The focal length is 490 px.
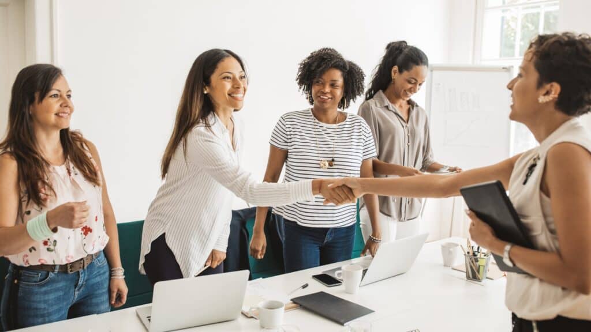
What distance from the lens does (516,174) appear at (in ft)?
4.21

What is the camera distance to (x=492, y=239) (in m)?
1.24

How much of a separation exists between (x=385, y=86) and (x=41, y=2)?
6.54 ft

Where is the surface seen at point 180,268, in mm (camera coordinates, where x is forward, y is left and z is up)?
(1812, 422, -377)

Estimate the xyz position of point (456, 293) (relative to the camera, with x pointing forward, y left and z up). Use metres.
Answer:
(1.85, -0.60, -0.48)

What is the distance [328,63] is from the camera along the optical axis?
246cm

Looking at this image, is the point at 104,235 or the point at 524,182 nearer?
the point at 524,182

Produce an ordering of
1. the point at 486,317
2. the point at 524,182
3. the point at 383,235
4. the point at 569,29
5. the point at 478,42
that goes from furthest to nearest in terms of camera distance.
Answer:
1. the point at 478,42
2. the point at 569,29
3. the point at 383,235
4. the point at 486,317
5. the point at 524,182

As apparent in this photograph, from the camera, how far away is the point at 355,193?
81.0 inches

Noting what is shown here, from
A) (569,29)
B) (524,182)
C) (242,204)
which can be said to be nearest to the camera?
(524,182)

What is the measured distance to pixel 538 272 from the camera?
1131mm

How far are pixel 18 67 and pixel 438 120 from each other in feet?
11.1

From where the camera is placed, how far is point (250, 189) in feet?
6.18

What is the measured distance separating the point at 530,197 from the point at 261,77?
295cm

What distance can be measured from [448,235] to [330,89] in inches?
147

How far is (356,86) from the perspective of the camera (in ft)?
8.55

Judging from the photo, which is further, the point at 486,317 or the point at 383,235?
the point at 383,235

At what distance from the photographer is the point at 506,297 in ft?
4.14

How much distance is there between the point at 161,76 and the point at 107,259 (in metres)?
1.63

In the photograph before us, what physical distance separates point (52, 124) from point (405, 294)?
146 cm

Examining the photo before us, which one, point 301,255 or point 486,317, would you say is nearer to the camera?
point 486,317

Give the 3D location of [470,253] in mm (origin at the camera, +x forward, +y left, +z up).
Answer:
(1980, -706, -355)

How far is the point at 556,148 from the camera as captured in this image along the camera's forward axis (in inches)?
43.9
